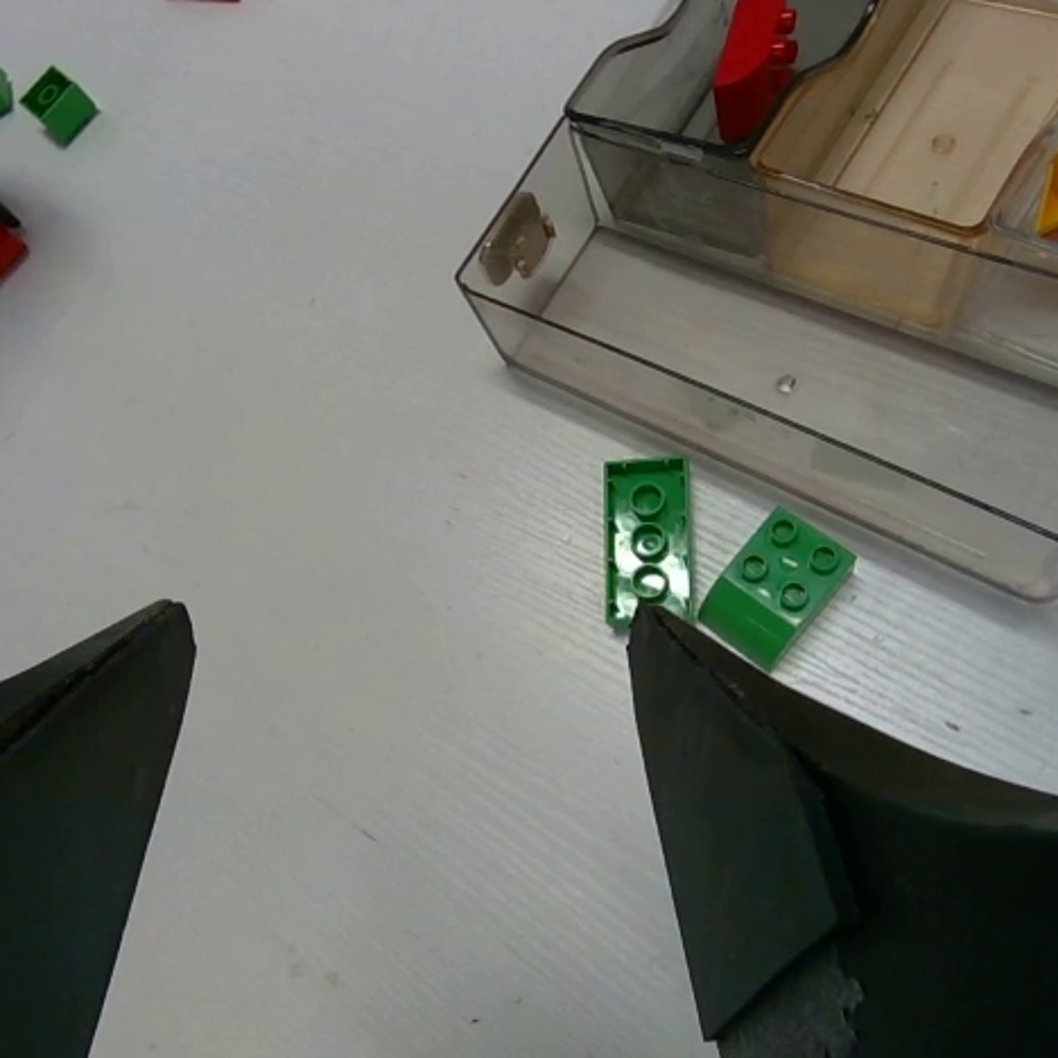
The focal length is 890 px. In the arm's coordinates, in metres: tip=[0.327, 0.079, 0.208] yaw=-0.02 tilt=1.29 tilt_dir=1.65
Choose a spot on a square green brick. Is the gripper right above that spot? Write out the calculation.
Square green brick: pixel (778, 586)
Where the gripper would land: (603, 769)
Gap right in the image ≈ 0.067 m
Gap up in the image ≈ 0.056 m
Image right, in the arm's axes = (cos(yaw), sin(yaw)) = (cos(-0.02), sin(-0.02)) = (1.000, -0.020)
Image up, in the arm's axes = (-sin(yaw), cos(yaw)) = (0.020, 1.000)
Move = gap right × image right + gap up × image up = 0.067 × (1.000, -0.020) + 0.056 × (0.020, 1.000) = (0.068, 0.055) m
Goal = tip + move = (0.327, 0.079) + (0.068, 0.055) = (0.395, 0.134) m
Length of the move = √(0.068² + 0.055²) = 0.087 m
Lined up (within 0.02 m)? 0.087 ≥ 0.02, so no
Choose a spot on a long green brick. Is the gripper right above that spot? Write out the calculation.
Long green brick: pixel (647, 541)
Where the gripper would land: (603, 769)
Gap right in the image ≈ 0.023 m
Gap up in the image ≈ 0.082 m
Image right, in the arm's axes = (cos(yaw), sin(yaw)) = (cos(-0.02), sin(-0.02)) = (1.000, -0.020)
Image up, in the arm's axes = (-sin(yaw), cos(yaw)) = (0.020, 1.000)
Move = gap right × image right + gap up × image up = 0.023 × (1.000, -0.020) + 0.082 × (0.020, 1.000) = (0.025, 0.082) m
Goal = tip + move = (0.327, 0.079) + (0.025, 0.082) = (0.352, 0.161) m
Length of the move = √(0.025² + 0.082²) = 0.086 m
Lined up (within 0.02 m)? 0.086 ≥ 0.02, so no
